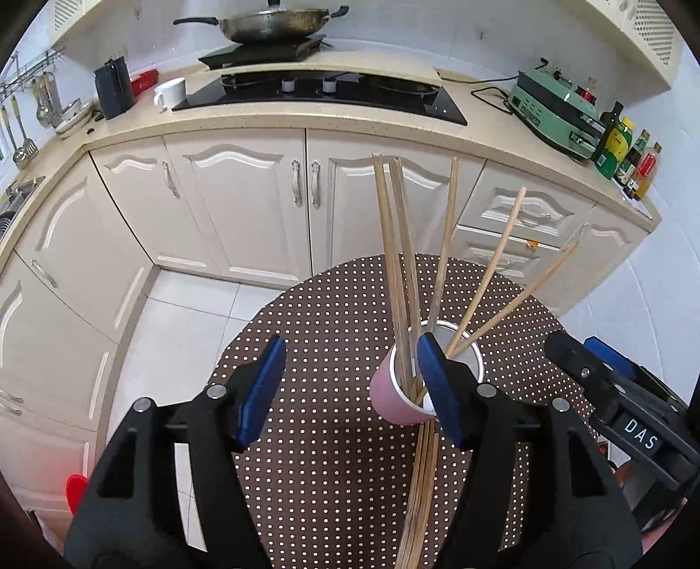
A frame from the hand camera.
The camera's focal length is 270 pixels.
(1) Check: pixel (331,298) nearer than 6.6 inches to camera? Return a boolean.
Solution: false
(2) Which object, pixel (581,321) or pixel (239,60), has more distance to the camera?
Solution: pixel (581,321)
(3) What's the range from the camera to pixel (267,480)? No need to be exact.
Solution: 8 inches
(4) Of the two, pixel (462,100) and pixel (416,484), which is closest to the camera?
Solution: pixel (416,484)
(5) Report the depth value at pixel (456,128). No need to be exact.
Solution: 19 inches
